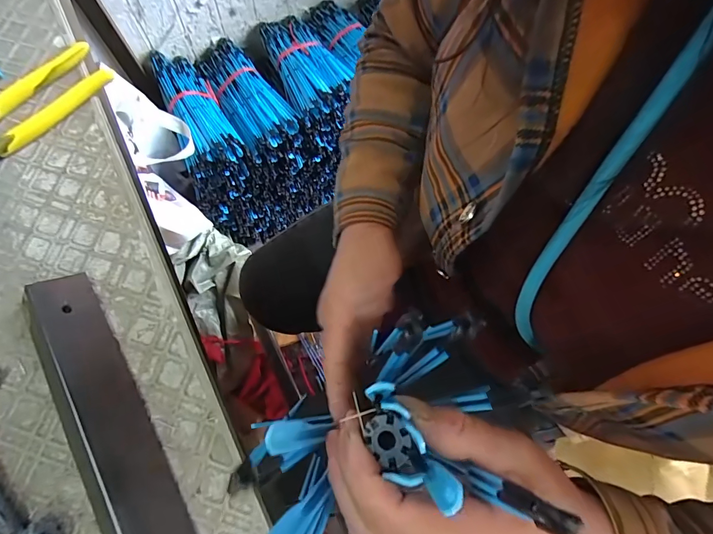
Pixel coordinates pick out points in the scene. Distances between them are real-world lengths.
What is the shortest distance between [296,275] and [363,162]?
296 mm

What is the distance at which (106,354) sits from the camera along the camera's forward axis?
0.241m

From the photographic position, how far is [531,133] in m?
0.172

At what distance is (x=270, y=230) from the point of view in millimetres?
1014

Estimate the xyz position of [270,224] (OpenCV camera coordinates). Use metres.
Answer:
(-0.232, -0.114, 0.996)

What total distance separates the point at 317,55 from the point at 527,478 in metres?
0.790

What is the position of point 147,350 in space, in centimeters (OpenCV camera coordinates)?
(-14.1, 5.6, 25.0)

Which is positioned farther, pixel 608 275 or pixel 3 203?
pixel 3 203

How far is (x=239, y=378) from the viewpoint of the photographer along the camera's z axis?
927 millimetres

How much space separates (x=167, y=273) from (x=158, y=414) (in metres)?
0.094

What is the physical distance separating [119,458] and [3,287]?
5.98 inches

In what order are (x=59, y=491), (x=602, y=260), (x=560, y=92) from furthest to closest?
(x=59, y=491), (x=602, y=260), (x=560, y=92)

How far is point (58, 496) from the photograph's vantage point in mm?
225

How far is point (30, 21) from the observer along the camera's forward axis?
11.98 inches

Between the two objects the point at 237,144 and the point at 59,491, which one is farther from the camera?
the point at 237,144

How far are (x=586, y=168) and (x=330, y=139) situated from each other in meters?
0.699

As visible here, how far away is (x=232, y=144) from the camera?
2.230 feet

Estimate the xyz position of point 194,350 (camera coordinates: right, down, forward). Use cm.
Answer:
(-11.0, 5.6, 25.2)

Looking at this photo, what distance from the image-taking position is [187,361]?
9.82 inches

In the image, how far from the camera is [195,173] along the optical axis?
26.97 inches

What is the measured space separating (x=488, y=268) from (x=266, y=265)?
353 mm

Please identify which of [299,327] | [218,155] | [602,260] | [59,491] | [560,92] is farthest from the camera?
[218,155]

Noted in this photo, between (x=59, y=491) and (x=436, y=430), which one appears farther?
(x=59, y=491)
